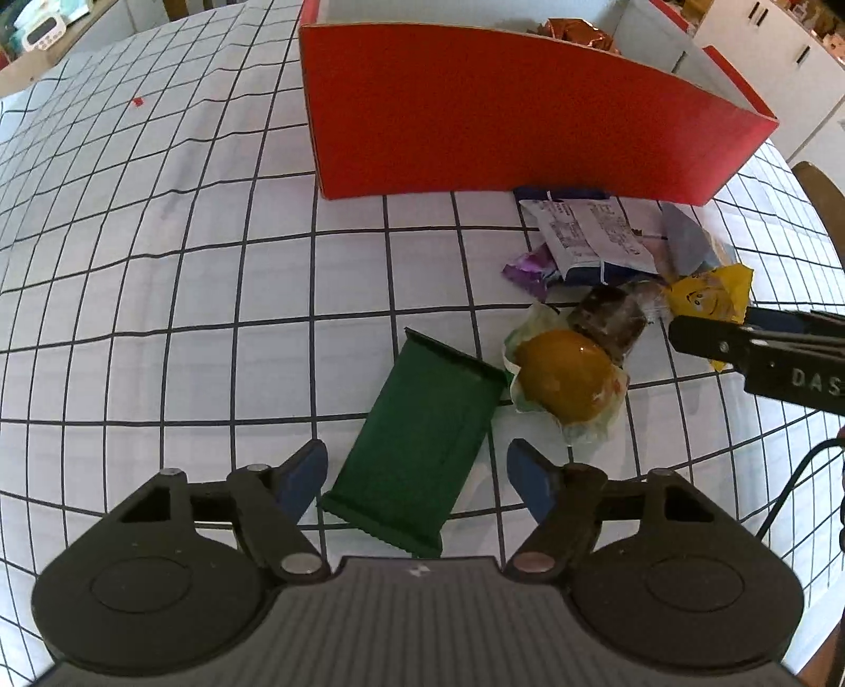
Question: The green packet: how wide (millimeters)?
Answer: Approx. 48 millimetres.

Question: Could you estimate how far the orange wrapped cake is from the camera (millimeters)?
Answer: Approx. 154 millimetres.

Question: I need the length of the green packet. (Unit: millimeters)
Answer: Approx. 85 millimetres.

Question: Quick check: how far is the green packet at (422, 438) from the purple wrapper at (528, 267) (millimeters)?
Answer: Approx. 97 millimetres.

